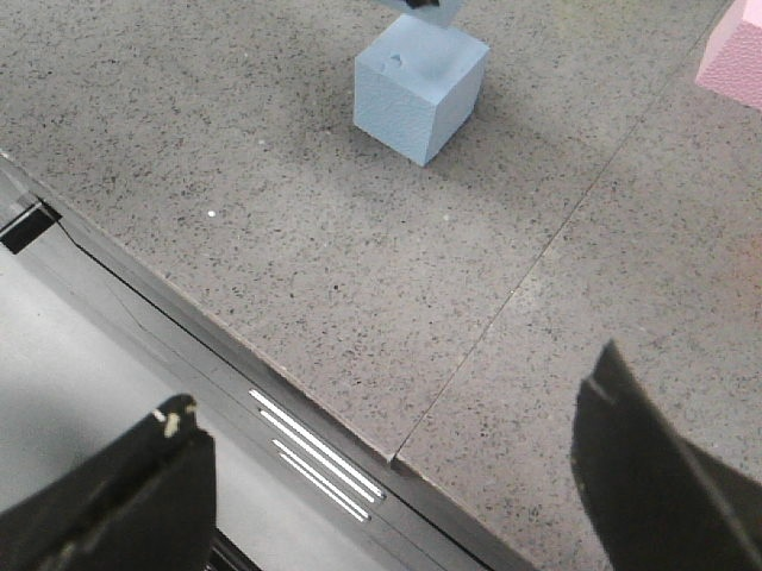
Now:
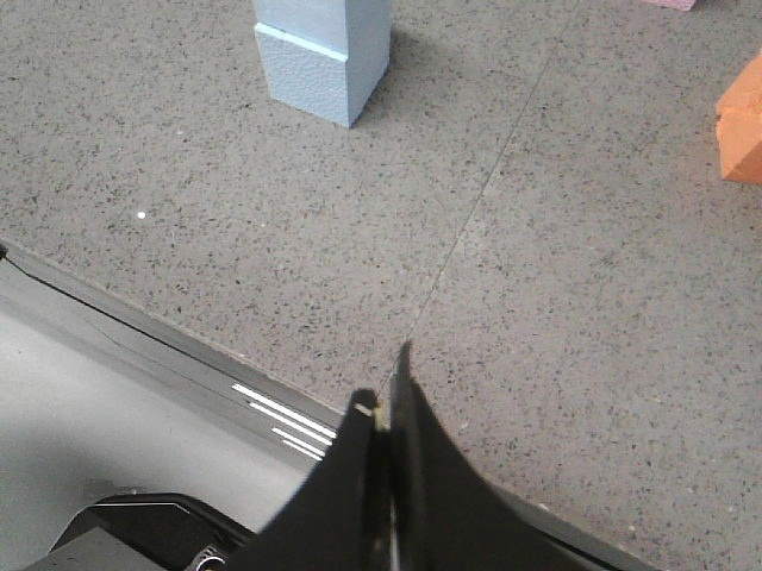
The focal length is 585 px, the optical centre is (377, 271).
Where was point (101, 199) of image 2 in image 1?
[176, 191]
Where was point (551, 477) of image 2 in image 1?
[570, 552]
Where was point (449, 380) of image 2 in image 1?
[482, 433]
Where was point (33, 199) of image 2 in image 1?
[112, 179]
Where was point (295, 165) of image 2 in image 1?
[365, 193]
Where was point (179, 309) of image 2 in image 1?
[231, 311]
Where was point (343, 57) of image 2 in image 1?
[436, 101]
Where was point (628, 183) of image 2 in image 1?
[688, 272]
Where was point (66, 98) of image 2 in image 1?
[159, 88]
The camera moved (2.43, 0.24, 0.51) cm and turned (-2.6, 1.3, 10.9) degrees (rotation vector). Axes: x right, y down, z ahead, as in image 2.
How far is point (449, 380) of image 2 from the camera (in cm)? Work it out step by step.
In image 1: (482, 433)
Lens distortion: small
Without the rotation = (482, 433) rotated by (2.6, -1.3, -10.9) degrees = (493, 383)
Shift in x = 493 - 449 = 44 px
Pixels from centre = 493 - 377 = 116 px
Depth = (focal length * move right - pixels from centre * move ahead) / shift = (585 * 2.43 - 116 * 0.51) / 44 = (1421.55 - 59.16) / 44 = 1362.39 / 44 = 31.0 cm
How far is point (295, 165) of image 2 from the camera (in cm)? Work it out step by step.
In image 1: (365, 193)
Lens distortion: small
Without the rotation = (365, 193) rotated by (2.6, -1.3, -10.9) degrees = (334, 171)
Shift in x = 334 - 295 = 39 px
Pixels from centre = 334 - 377 = -43 px
Depth = (focal length * move right - pixels from centre * move ahead) / shift = (585 * 2.43 - (-43) * 0.51) / 39 = (1421.55 - (-21.93)) / 39 = 1443.48 / 39 = 37.0 cm
